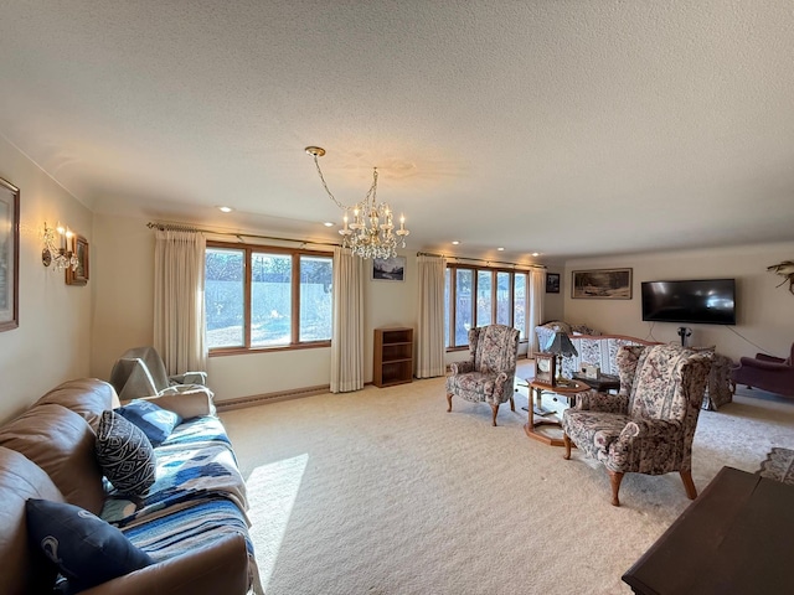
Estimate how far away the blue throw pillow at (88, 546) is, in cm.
100.0
